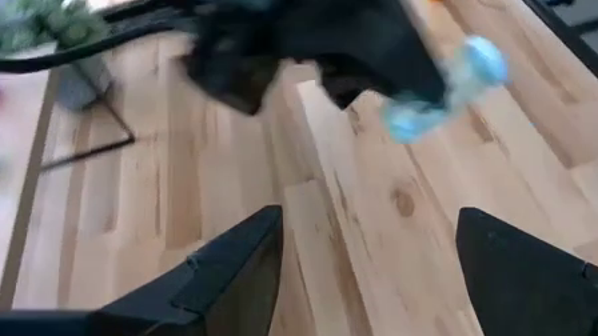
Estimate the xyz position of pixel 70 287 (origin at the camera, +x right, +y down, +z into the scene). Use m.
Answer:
(-0.218, 0.114, 0.437)

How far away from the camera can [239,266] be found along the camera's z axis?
0.073 metres

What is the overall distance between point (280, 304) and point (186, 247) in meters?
0.115

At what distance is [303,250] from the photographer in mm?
403

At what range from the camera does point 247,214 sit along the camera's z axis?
0.438 metres

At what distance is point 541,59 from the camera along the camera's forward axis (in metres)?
0.464

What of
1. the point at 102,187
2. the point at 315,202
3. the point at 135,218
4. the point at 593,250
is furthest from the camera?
the point at 102,187

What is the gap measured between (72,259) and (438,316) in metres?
0.357

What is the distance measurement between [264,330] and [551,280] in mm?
56

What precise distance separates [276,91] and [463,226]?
0.447m

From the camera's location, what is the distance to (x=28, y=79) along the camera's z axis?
396 millimetres

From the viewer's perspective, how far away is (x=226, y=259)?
0.251ft

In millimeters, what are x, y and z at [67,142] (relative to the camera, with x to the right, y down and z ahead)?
(-284, -33, 558)

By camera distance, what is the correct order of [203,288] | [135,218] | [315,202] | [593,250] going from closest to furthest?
[203,288] → [593,250] → [315,202] → [135,218]

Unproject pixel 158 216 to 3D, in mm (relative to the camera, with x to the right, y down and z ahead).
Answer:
(-144, 50, 462)

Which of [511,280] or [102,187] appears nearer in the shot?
[511,280]

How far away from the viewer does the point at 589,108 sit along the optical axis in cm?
41.4

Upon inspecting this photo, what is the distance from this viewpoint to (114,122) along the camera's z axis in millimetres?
560

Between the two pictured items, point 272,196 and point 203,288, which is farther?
point 272,196

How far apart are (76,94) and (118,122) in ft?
0.217

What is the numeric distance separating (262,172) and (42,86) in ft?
0.692

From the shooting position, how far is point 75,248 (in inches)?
18.20
